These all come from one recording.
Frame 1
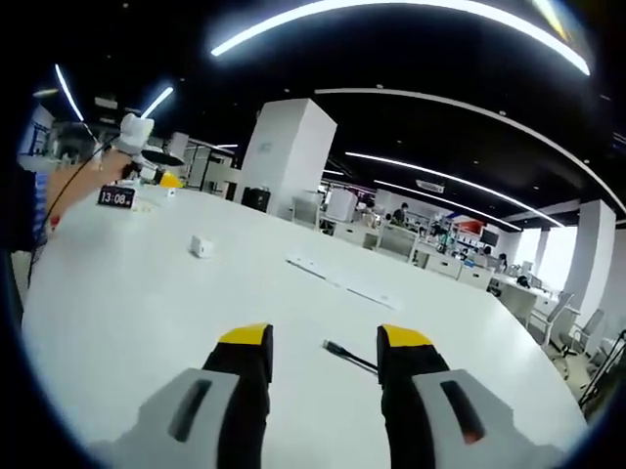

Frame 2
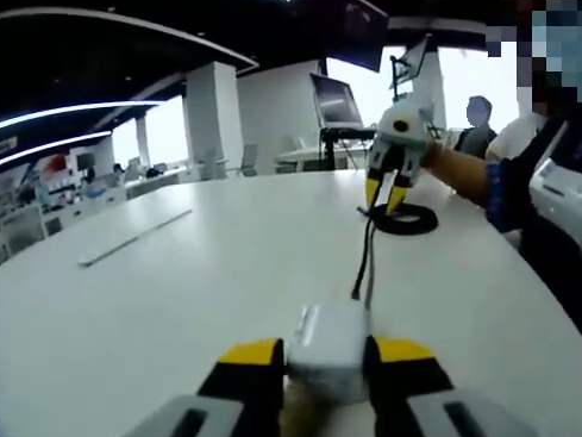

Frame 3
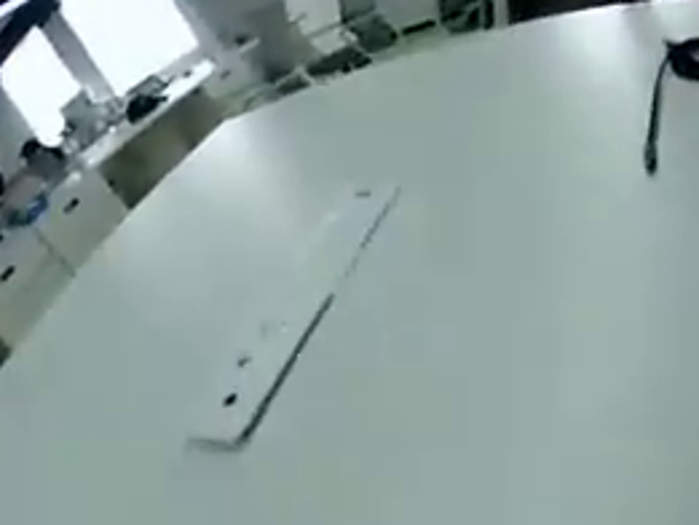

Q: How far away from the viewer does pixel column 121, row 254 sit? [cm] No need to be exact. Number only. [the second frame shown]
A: 34
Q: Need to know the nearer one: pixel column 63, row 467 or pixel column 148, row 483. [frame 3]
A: pixel column 148, row 483
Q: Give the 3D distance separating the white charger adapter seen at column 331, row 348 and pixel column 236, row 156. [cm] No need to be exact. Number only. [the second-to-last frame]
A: 478
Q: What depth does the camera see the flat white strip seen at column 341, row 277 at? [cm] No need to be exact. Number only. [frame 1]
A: 51
